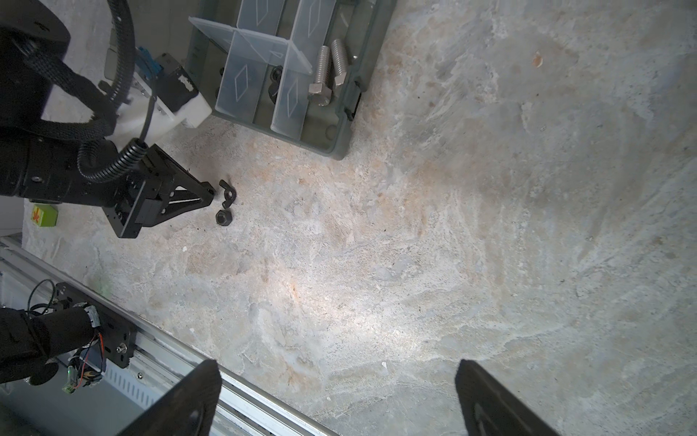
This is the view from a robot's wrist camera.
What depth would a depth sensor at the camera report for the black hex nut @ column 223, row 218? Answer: Roughly 0.322 meters from the viewpoint.
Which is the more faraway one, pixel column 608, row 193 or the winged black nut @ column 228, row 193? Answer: The winged black nut @ column 228, row 193 is further.
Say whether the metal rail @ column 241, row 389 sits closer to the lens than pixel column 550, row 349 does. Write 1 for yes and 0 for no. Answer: 0
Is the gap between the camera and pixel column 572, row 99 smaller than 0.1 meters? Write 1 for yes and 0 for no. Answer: 0
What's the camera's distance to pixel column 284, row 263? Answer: Depth: 0.301 meters.
